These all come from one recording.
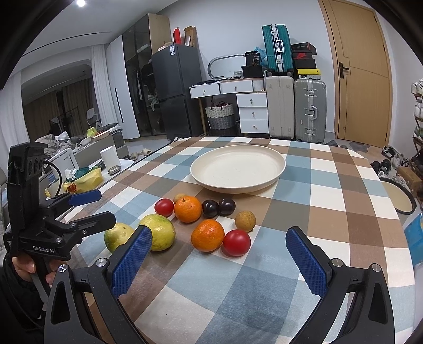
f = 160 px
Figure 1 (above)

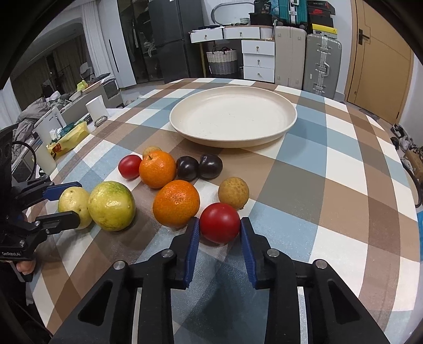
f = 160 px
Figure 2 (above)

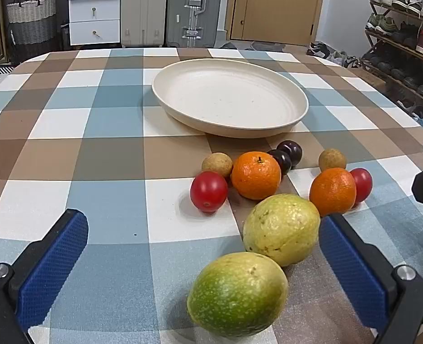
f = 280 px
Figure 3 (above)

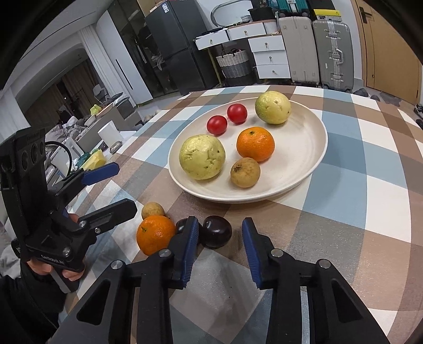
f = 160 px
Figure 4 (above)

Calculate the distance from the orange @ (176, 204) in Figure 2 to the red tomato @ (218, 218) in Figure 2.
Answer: about 0.04 m
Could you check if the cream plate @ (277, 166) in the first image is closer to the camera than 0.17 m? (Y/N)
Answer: N
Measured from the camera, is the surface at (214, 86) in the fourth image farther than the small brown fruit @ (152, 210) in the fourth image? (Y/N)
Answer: Y
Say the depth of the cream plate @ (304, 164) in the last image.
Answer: about 0.16 m
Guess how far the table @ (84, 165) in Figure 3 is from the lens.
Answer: about 0.27 m
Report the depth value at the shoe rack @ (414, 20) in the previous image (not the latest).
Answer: about 1.32 m
